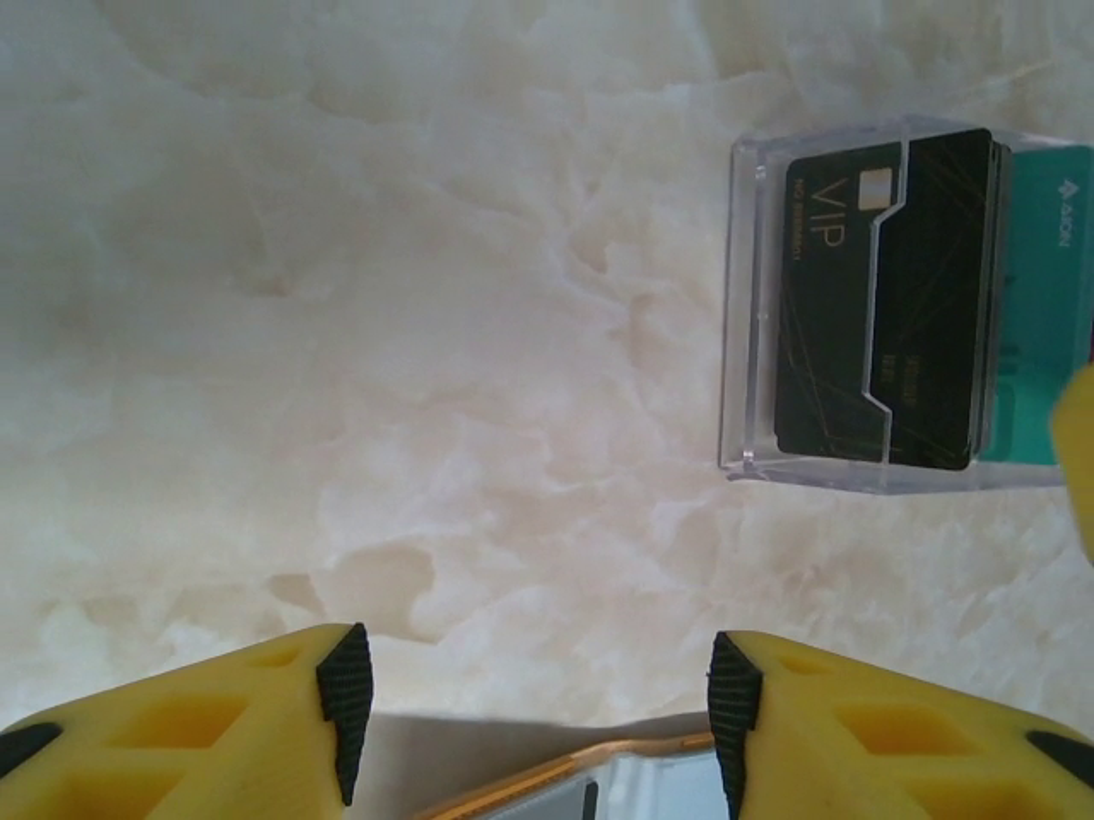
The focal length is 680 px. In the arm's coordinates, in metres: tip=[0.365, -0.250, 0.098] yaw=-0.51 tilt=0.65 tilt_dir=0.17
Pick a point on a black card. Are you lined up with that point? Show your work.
Black card: pixel (889, 298)
Where the gripper would land, going straight down: (369, 535)
Gap right in the image: about 0.135 m
Gap up in the image: about 0.062 m
Image right, in the arm's axes = (cos(yaw), sin(yaw)) = (cos(-0.51), sin(-0.51)) = (0.873, -0.488)
Image up, in the arm's axes = (-sin(yaw), cos(yaw)) = (0.488, 0.873)
Move = gap right * image right + gap up * image up = 0.135 * (0.873, -0.488) + 0.062 * (0.488, 0.873) = (0.148, -0.012) m
Goal = tip + move = (0.365, -0.250) + (0.148, -0.012) = (0.513, -0.262) m
Length of the move = sqrt(0.148^2 + (-0.012)^2) = 0.148 m
Lined up (within 0.02 m)? 0.148 >= 0.02, so no
